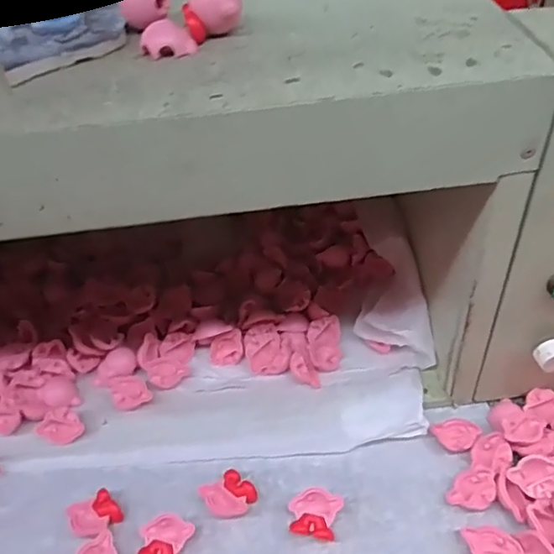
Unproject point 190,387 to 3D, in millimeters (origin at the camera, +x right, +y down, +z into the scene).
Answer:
(-75, 95, 467)

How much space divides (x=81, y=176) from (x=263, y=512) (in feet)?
0.91

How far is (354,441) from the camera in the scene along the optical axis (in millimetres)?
435

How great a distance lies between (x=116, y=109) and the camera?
265 millimetres

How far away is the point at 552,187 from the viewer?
305 millimetres

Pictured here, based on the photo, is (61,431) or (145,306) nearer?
(61,431)

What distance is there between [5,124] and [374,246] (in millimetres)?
344

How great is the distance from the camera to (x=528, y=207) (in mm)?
315

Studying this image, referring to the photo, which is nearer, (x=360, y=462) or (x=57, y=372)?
(x=360, y=462)

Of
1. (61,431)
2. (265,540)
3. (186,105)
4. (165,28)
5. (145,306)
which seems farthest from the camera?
(145,306)

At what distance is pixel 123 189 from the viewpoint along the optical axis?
28.1 centimetres

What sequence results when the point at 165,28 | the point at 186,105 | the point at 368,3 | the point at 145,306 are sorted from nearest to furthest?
the point at 186,105
the point at 165,28
the point at 368,3
the point at 145,306

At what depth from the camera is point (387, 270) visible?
52.7 cm

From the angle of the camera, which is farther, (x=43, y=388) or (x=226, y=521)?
(x=43, y=388)

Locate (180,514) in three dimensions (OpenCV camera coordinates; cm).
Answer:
(-7.3, 17.9, 41.0)

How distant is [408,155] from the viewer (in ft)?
0.93

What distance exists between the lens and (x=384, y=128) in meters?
0.27

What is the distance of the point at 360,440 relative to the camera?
17.07 inches

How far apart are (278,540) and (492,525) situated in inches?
6.06

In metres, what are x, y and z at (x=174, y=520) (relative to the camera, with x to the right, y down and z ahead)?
(-0.075, 0.177, 0.395)

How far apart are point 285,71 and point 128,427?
1.031ft

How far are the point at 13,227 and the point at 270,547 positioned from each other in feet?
0.91

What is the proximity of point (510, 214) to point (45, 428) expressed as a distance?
0.38 metres
